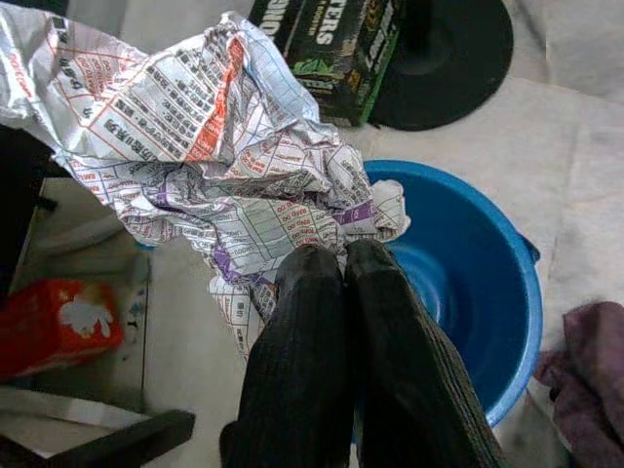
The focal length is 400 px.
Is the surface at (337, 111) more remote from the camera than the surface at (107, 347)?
No

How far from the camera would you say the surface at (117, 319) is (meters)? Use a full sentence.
The estimated depth of the surface at (117, 319) from the camera is 0.738 m.

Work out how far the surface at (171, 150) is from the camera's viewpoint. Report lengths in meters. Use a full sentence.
The surface at (171, 150) lies at roughly 0.100 m from the camera.

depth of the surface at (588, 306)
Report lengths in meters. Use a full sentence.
In camera coordinates, the surface at (588, 306) has a depth of 0.539 m.

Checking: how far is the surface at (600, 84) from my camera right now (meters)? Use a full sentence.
The estimated depth of the surface at (600, 84) from the camera is 0.595 m.

